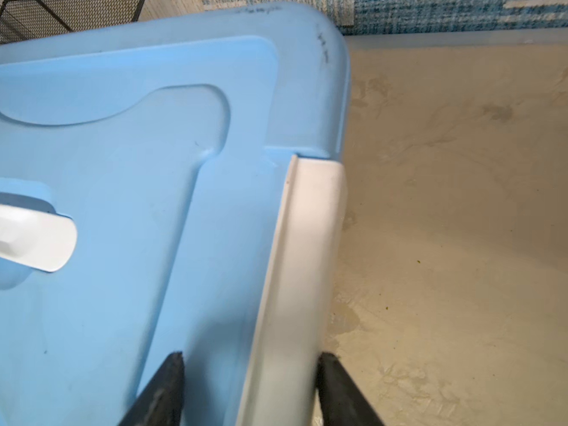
- In this picture, the blue lid is left of the gripper or right?
- Left.
- To aim at the blue lid, must I shift up or down in what my camera sees?
- Up.
- Along the gripper's pointing direction, would the blue lid lie beyond a 4.8 inches advance? Return a boolean.
- False
